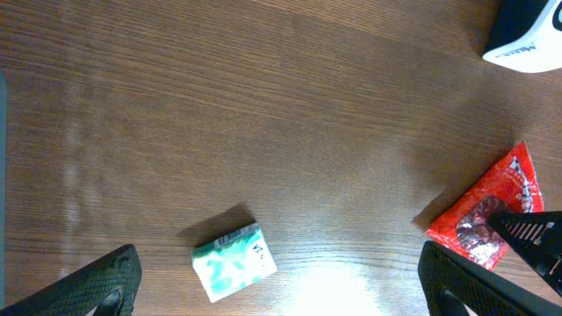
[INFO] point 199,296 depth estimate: 31.3 cm.
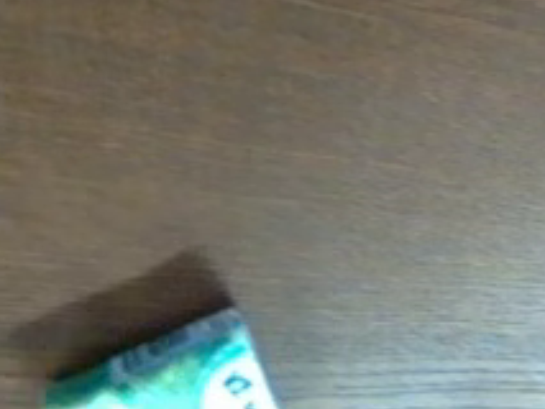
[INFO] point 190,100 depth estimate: 29.1 cm.
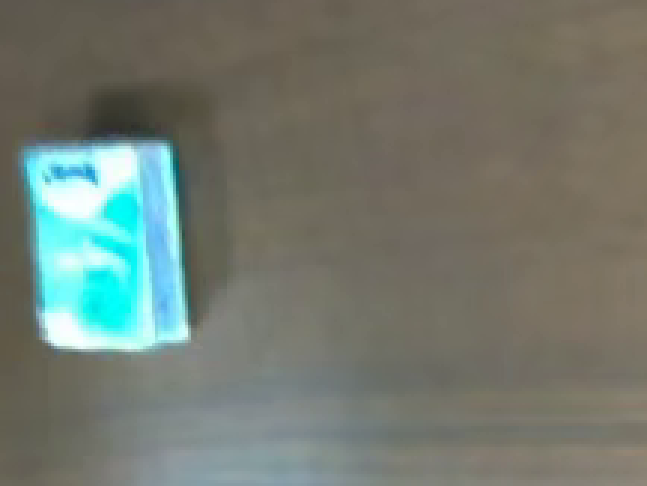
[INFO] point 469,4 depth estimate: 29.5 cm.
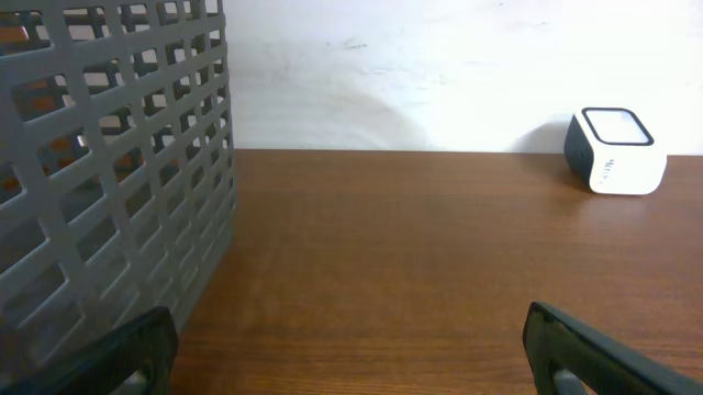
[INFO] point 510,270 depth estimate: 36.3 cm.
